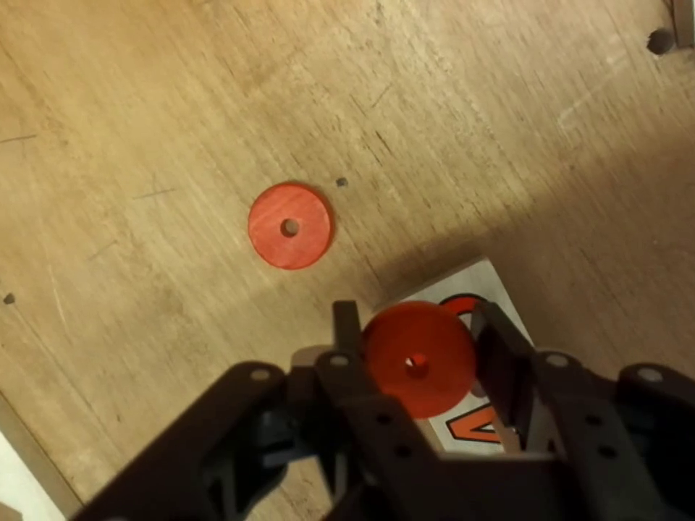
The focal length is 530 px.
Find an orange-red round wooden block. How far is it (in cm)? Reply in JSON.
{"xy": [423, 335], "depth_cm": 15.8}
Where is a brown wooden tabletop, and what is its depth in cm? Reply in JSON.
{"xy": [145, 108], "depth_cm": 23.2}
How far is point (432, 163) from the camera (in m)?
0.221
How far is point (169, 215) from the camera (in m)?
0.239
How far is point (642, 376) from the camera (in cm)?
11.7
